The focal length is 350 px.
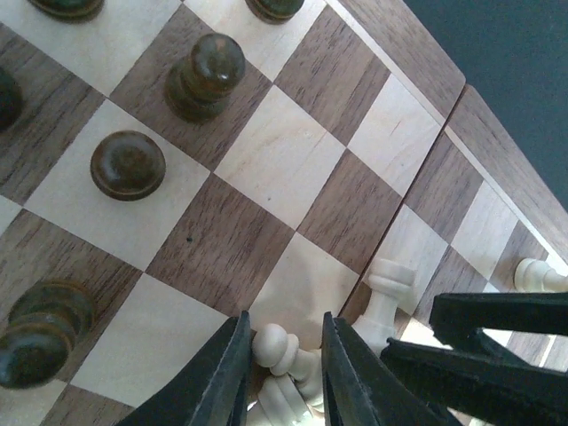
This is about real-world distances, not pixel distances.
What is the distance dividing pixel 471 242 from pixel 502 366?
0.242ft

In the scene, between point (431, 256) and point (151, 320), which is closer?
point (151, 320)

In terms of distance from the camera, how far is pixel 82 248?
0.264 feet

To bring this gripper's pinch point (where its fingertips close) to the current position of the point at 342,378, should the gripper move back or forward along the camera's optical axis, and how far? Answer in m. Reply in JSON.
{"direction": "back", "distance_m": 0.030}

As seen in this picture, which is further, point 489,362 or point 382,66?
point 382,66

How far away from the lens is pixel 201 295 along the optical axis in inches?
3.65

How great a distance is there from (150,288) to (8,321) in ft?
0.094

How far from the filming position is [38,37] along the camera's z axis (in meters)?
0.074

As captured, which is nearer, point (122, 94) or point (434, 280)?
point (122, 94)

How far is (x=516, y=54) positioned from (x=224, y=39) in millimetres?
177

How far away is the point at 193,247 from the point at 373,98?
7.2 cm

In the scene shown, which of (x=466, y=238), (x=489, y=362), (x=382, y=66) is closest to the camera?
(x=489, y=362)

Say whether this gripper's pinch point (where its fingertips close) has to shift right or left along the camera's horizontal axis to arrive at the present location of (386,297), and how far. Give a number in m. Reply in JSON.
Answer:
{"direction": "right", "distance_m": 0.030}

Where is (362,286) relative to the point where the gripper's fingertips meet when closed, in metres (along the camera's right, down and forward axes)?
(0.025, -0.010, 0.019)

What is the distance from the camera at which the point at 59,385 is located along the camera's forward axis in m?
0.081

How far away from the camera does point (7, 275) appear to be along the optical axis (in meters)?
0.075

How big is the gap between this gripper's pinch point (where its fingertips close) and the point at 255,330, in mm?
10

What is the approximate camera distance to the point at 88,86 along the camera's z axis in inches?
3.10

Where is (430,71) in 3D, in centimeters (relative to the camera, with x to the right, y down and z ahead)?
(5.1, -5.0, 12.0)

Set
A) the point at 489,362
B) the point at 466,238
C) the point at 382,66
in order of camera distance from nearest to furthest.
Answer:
the point at 489,362 < the point at 382,66 < the point at 466,238

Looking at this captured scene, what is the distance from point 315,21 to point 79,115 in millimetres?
69

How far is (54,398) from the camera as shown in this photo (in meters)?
0.080

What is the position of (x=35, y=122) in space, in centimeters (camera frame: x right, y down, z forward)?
(-5.5, -2.0, 7.5)

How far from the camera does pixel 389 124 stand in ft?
0.375

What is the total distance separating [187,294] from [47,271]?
32 mm

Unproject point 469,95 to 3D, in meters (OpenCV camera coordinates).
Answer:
(0.069, -0.045, 0.129)

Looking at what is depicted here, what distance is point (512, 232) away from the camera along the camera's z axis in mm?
146
